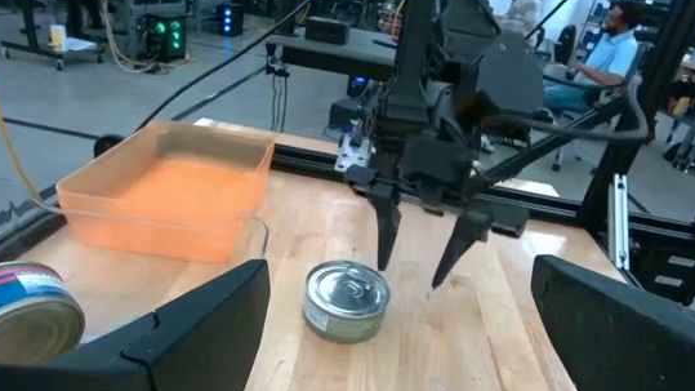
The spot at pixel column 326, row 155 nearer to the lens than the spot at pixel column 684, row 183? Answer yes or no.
Yes.
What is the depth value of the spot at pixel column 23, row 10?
~3.63 metres.
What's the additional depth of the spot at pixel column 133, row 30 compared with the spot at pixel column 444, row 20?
~3.64 metres.
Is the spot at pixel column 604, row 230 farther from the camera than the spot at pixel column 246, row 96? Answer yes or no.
No.
